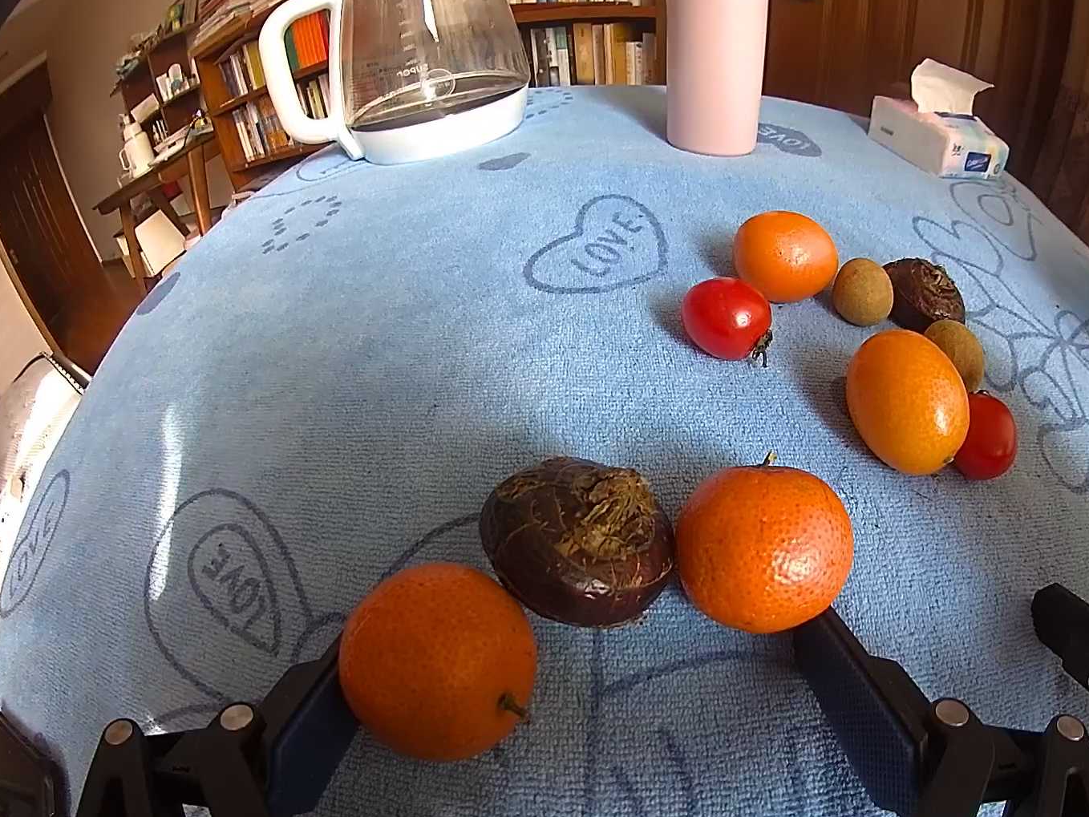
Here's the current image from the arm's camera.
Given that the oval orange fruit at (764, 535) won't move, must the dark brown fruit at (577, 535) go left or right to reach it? right
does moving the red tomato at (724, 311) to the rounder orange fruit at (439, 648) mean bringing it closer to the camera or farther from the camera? closer
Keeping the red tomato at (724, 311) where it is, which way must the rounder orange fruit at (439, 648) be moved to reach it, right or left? right
